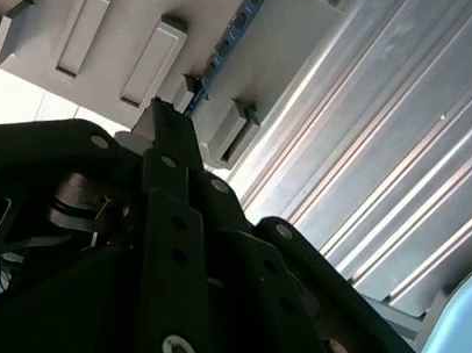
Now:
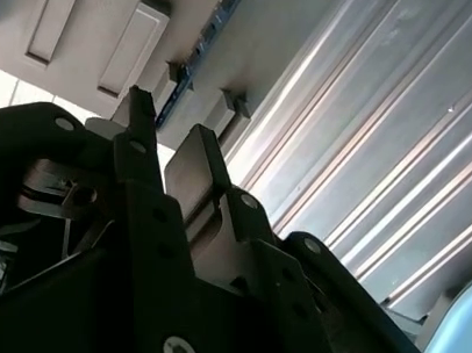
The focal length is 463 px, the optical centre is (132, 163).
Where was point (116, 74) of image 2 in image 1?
[138, 86]
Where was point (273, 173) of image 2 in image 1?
[280, 177]
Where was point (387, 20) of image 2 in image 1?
[383, 36]
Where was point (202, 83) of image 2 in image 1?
[216, 93]
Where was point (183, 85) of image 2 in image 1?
[199, 95]
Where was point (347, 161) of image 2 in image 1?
[348, 165]
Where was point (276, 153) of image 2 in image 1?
[283, 158]
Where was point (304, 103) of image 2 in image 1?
[308, 112]
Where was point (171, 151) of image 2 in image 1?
hidden
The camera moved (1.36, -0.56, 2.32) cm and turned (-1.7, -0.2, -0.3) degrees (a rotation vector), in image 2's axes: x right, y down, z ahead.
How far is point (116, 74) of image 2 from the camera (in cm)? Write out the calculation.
Same point in image 1: (138, 86)
Lens distortion: small
Corrected for the turn = (138, 86) rotated by (1.7, 0.2, 0.3) degrees = (140, 72)
Shift in x = 140 - 116 = 24 px
Pixels from centre = 140 - 132 = 8 px
Depth = (focal length * move right - pixels from centre * move ahead) / shift = (463 * 1.36 - 8 * 2.32) / 24 = (629.68 - 18.56) / 24 = 611.12 / 24 = 25.5 cm
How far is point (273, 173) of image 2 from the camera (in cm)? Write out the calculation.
Same point in image 1: (280, 177)
Lens distortion: small
Corrected for the turn = (280, 177) rotated by (1.7, 0.2, 0.3) degrees = (282, 164)
Shift in x = 282 - 273 = 9 px, too small to triangulate
Depth by eye: about 30.3 cm
